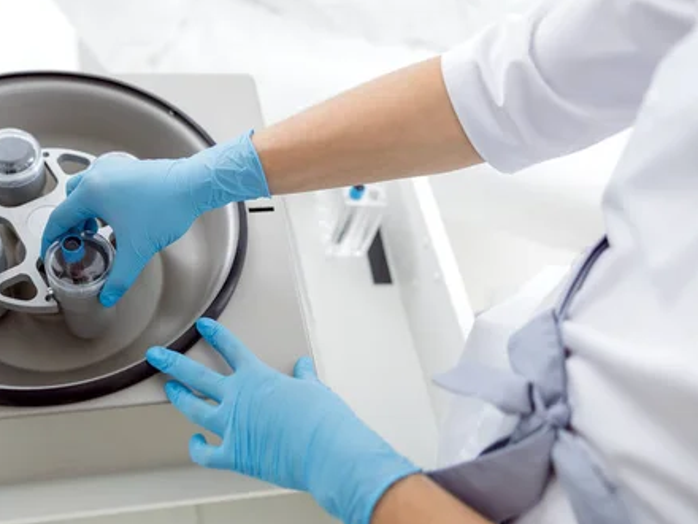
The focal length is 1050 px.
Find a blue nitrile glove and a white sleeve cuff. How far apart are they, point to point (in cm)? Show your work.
Blue nitrile glove: pixel (283, 429), depth ≈ 80.6 cm
White sleeve cuff: pixel (481, 108), depth ≈ 81.1 cm
Difference in the image plane ≈ 29.0 cm
Depth difference = 81.1 − 80.6 = 0.5 cm
Total distance = √(difference in the image plane² + depth difference²) = √(29.0² + 0.5²) = 29.0 cm
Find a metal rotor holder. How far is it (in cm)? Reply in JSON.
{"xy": [26, 232], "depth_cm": 86.9}
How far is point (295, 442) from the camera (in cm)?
80.0
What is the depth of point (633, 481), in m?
0.655
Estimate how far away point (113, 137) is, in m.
0.966
